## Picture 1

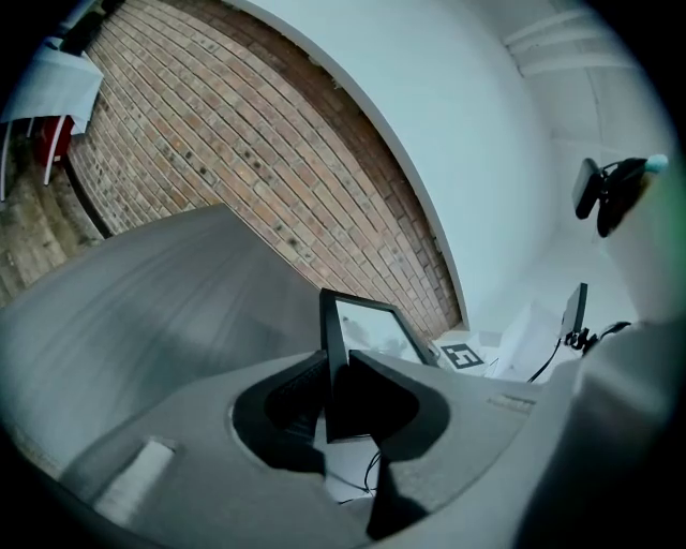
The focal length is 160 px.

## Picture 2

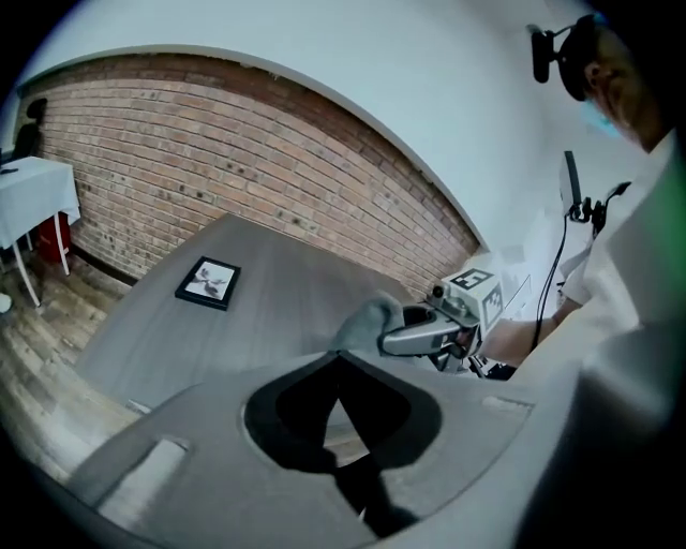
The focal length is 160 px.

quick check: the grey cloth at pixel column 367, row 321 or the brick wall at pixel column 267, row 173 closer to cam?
grey cloth
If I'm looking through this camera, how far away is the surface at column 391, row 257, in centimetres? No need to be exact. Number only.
111
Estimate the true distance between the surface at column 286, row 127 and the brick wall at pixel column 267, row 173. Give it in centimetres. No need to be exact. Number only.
24
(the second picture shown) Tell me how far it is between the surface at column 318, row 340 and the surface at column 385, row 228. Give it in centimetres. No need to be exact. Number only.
82
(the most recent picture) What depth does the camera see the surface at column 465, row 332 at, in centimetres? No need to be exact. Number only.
18
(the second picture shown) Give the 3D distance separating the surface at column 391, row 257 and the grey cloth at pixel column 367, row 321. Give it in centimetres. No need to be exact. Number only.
99
